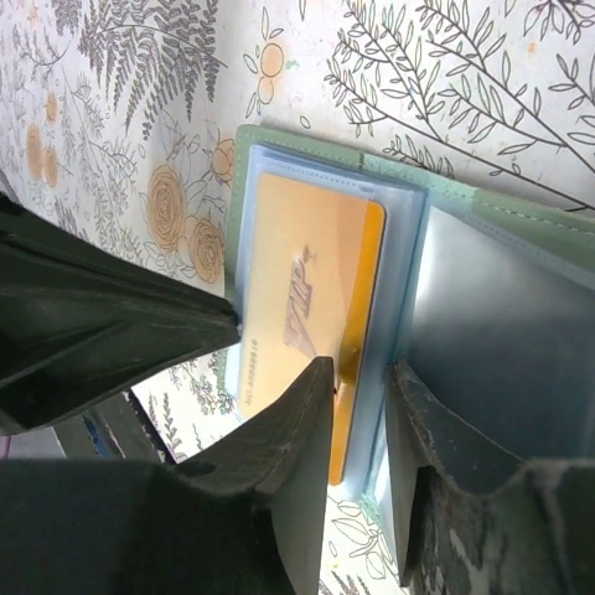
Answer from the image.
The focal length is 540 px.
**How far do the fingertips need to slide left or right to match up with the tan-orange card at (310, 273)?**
1.5 centimetres left

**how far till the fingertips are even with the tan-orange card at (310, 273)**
Approx. 2.7 centimetres

